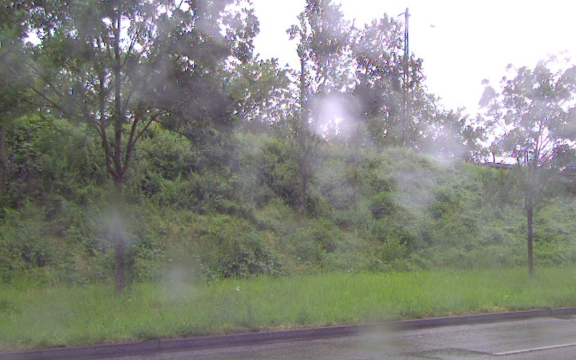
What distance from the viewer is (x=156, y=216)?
63.8 feet

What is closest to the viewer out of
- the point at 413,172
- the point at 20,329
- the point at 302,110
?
the point at 20,329

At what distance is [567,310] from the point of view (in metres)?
14.9

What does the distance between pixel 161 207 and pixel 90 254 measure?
4509mm

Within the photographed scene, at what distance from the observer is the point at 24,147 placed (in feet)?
68.2

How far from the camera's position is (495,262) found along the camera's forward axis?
2392 centimetres

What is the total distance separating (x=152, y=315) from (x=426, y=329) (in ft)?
19.5

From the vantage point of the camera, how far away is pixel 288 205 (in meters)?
24.3

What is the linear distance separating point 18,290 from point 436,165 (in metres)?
26.8

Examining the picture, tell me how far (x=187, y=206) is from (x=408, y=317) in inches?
420

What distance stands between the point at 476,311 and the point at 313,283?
388cm

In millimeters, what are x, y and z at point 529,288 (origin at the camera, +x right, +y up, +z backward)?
(6383, -2796, -16473)

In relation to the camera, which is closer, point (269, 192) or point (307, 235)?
point (307, 235)

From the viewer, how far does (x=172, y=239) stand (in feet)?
57.4

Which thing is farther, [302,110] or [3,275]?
[302,110]

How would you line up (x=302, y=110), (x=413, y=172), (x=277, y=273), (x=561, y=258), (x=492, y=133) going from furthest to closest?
(x=413, y=172) > (x=561, y=258) > (x=302, y=110) > (x=492, y=133) > (x=277, y=273)

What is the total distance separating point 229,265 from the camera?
17.3 metres

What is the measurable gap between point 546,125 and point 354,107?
8.27m

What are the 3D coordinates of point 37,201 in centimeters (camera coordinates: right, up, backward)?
(-790, -64, -1880)

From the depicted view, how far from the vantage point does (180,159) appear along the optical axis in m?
23.4

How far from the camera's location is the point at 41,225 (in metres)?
17.5

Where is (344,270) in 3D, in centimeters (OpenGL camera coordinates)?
(173, -270, -1876)

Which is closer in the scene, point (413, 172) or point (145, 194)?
point (145, 194)
